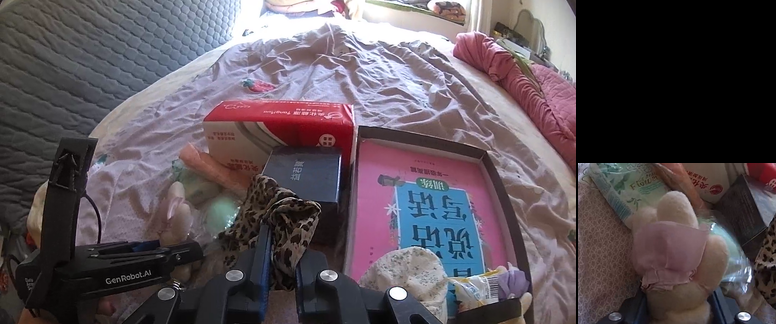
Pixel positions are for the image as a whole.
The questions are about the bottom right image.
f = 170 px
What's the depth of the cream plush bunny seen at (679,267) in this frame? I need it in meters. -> 0.084 meters
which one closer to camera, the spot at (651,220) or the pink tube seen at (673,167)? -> the spot at (651,220)
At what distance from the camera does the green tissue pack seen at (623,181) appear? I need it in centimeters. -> 11.9 centimeters
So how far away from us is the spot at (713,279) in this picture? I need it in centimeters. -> 8.8 centimeters
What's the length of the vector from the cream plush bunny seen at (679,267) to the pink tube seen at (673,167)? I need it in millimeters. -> 73 millimeters
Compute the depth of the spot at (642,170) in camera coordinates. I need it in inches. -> 4.9 inches
